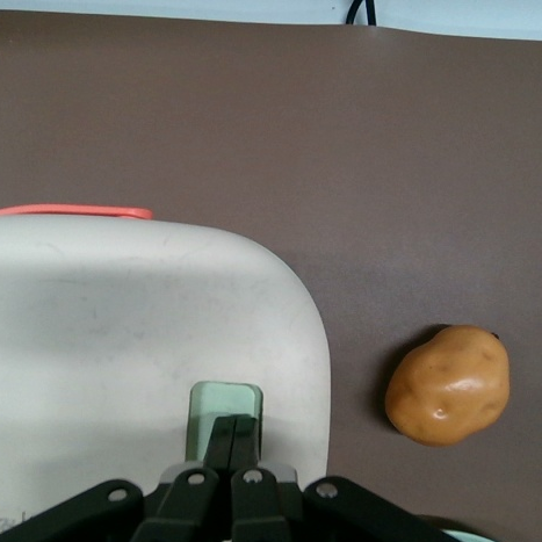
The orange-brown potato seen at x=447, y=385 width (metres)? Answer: 0.090m
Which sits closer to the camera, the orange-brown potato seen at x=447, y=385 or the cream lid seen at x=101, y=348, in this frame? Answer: the cream lid
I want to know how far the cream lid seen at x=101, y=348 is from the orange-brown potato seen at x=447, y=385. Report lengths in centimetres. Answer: 21.9cm
